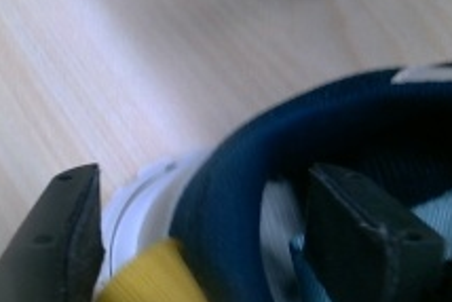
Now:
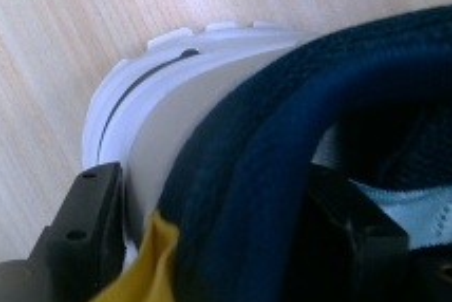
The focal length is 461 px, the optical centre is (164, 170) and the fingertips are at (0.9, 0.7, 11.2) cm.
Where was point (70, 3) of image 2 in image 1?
[71, 154]
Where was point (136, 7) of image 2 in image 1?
[124, 150]
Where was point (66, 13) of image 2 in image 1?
[68, 162]
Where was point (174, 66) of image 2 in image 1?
[159, 180]
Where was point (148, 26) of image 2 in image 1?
[135, 163]
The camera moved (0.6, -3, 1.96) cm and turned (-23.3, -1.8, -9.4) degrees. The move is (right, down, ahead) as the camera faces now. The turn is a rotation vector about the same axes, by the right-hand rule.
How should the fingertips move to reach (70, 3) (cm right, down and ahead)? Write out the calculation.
In image 1: (71, 154)
Lens distortion: small
With the camera's turn undone = (71, 154) rotated by (23.3, 1.8, 9.4) degrees = (97, -63)
Disparity in y = -63 - 3 = -66 px
Pixels from centre = -63 - 170 = -233 px
Depth = (focal length · move down - pixels from centre · move ahead) / disparity = (461 · (-3) - (-233) · 1.96) / (-66) = (-1383 - (-456.68)) / (-66) = -926.32 / (-66) = 14.0 cm
Right of the camera = (x - centre x) · depth / focal length = (70 - 164) · 14.0 / 461 = -2.9 cm
Down from the camera = (y - centre y) · depth / focal length = (3 - 170) · 14.0 / 461 = -5.1 cm
Offset = (right, down, depth) - fingertips = (-2.9, -5.1, 14.0) - (0.9, 0.7, 11.2) = (-3.8, -5.8, 2.8) cm
Would the fingertips close on that exact spot? no
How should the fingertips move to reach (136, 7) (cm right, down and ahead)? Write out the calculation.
In image 1: (124, 150)
Lens distortion: small
With the camera's turn undone = (124, 150) rotated by (23.3, 1.8, 9.4) degrees = (156, -58)
Disparity in y = -58 - 7 = -65 px
Pixels from centre = -58 - 170 = -228 px
Depth = (focal length · move down - pixels from centre · move ahead) / disparity = (461 · (-3) - (-228) · 1.96) / (-65) = (-1383 - (-446.88)) / (-65) = -936.12 / (-65) = 14.4 cm
Right of the camera = (x - centre x) · depth / focal length = (136 - 164) · 14.4 / 461 = -0.9 cm
Down from the camera = (y - centre y) · depth / focal length = (7 - 170) · 14.4 / 461 = -5.1 cm
Offset = (right, down, depth) - fingertips = (-0.9, -5.1, 14.4) - (0.9, 0.7, 11.2) = (-1.8, -5.8, 3.2) cm
Would the fingertips close on that exact spot? no
